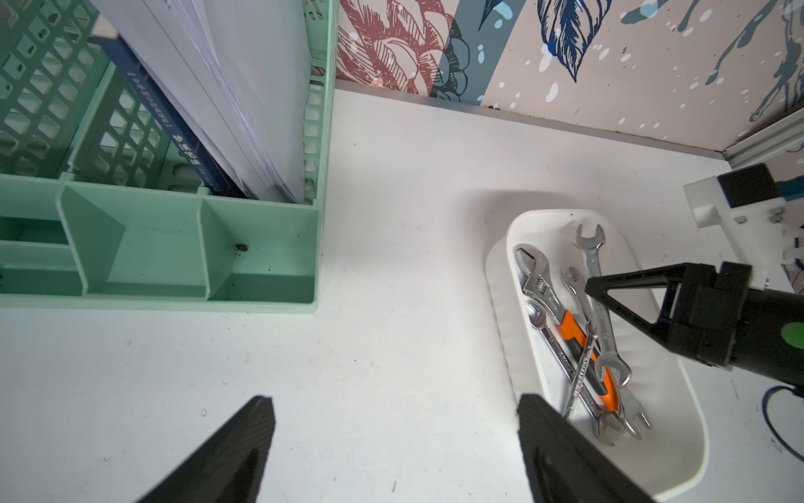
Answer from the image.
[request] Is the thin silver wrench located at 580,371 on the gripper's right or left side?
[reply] Right
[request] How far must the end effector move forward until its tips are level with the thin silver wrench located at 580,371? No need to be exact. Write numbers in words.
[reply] Fifteen centimetres
